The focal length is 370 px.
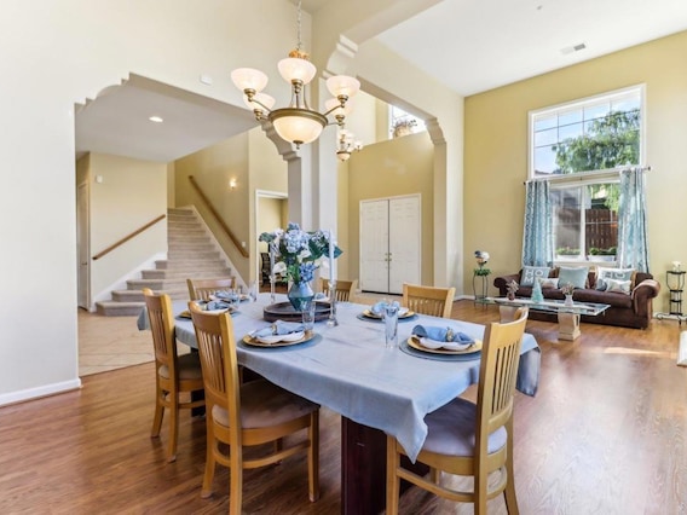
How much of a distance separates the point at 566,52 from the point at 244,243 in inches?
268

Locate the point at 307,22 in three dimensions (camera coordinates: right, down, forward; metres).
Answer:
(-0.44, -2.96, 4.74)

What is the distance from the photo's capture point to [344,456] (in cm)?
158

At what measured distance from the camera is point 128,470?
2.00m

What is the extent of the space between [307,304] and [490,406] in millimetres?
1126

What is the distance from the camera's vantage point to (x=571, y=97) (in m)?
6.37

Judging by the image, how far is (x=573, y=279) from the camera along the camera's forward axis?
5784mm

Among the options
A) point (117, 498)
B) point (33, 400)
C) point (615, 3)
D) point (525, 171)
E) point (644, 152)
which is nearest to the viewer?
point (117, 498)

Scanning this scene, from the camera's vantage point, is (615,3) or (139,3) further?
(615,3)

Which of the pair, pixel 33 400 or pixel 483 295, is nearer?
pixel 33 400

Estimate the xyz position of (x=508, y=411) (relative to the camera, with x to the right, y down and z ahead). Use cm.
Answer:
(66, 62, 148)

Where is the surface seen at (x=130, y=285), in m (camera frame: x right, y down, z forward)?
(-4.03, 0.54, 7.28)

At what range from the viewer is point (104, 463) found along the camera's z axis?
2067mm

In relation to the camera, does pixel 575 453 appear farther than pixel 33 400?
No

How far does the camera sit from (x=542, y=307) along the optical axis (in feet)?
15.3

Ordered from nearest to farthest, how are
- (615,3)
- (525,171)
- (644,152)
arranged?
(615,3) → (644,152) → (525,171)

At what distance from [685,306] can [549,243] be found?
82.2 inches

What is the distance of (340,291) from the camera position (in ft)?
10.3

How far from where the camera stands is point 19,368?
2.92 m

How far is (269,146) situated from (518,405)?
7190 millimetres

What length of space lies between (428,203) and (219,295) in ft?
20.2

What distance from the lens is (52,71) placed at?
9.85ft

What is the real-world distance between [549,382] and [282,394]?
247cm
